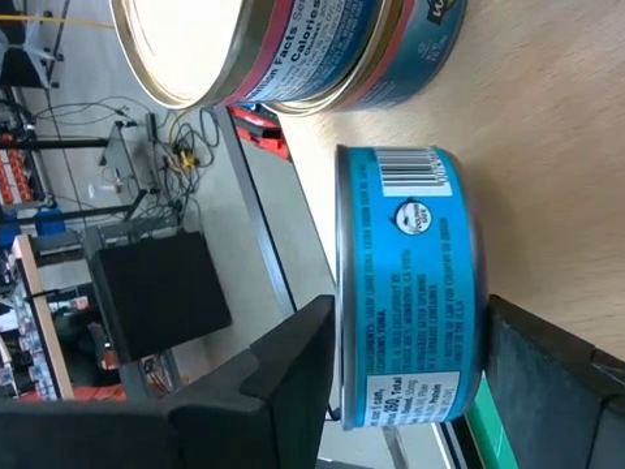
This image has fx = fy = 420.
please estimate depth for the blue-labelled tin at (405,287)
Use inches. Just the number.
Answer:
3.7
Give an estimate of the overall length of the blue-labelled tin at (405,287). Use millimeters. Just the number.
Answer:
70
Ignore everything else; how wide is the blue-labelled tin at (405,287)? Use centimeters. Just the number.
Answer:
3.4
